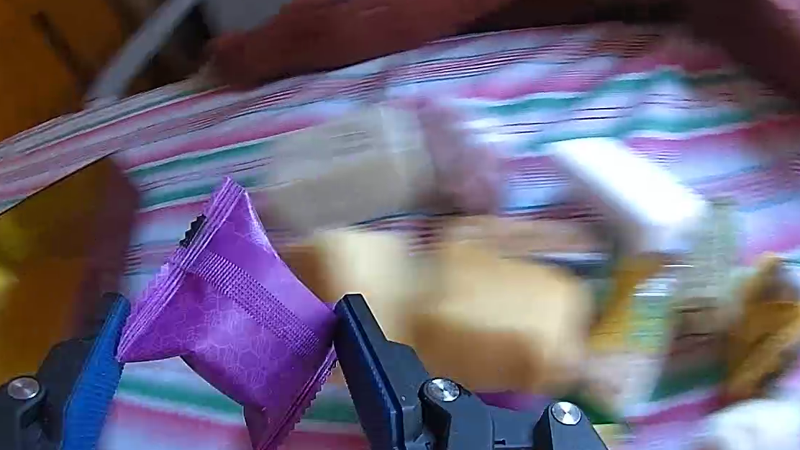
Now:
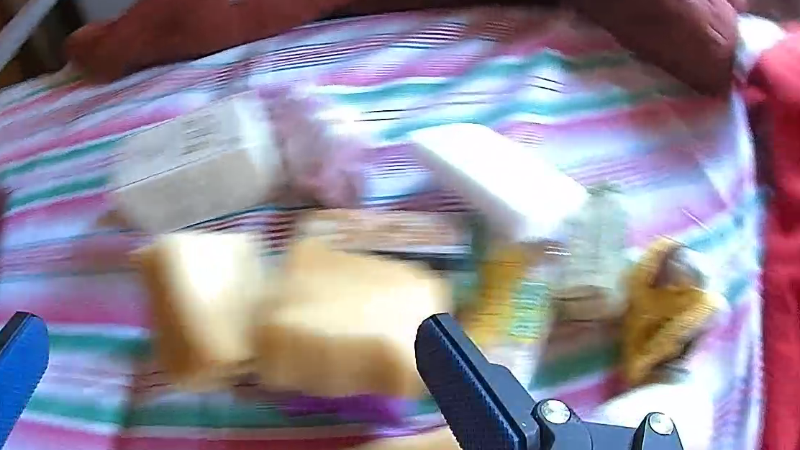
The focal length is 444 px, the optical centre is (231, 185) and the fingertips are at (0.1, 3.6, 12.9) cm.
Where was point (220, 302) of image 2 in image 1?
[378, 294]
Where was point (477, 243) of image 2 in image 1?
[614, 251]
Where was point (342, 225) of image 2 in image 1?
[484, 230]
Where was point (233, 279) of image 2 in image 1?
[387, 273]
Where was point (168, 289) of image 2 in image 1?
[326, 279]
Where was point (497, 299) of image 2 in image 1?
[623, 307]
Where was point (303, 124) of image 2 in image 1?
[448, 133]
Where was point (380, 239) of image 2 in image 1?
[517, 245]
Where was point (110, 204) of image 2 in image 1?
[261, 202]
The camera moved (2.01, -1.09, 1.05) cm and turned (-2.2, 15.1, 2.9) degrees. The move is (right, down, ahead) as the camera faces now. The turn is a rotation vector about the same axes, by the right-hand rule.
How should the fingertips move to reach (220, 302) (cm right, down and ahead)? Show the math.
Same point in image 1: (378, 294)
Lens distortion: too large to triangulate
Depth ≈ 17.9 cm
Right of the camera ≈ -0.5 cm
Down from the camera ≈ 4.9 cm
From the fingertips = (right, down, depth) - fingertips = (-0.5, 4.9, 17.9) - (0.1, 3.6, 12.9) = (-0.6, 1.3, 5.0) cm
If I closed now, would that point be between the fingertips? no
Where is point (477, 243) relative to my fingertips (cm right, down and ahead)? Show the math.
Same point in image 1: (614, 251)
Lens distortion: too large to triangulate
Depth ≈ 19.6 cm
Right of the camera ≈ 12.3 cm
Down from the camera ≈ 2.9 cm
From the fingertips = (right, down, depth) - fingertips = (12.3, 2.9, 19.6) - (0.1, 3.6, 12.9) = (12.2, -0.7, 6.7) cm
If I closed now, would that point be between the fingertips? no
